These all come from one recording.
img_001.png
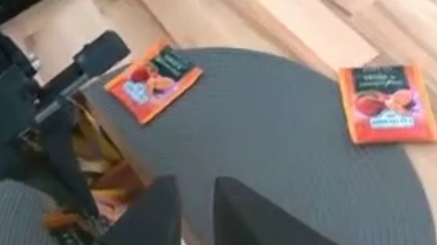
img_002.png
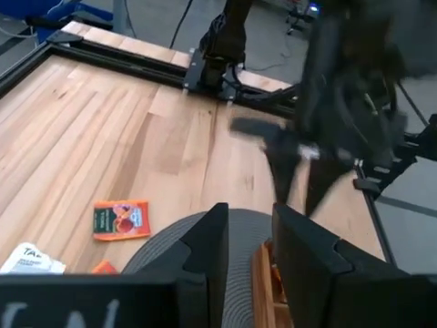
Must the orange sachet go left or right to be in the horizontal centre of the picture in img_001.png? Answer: left
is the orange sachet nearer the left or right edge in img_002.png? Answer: left
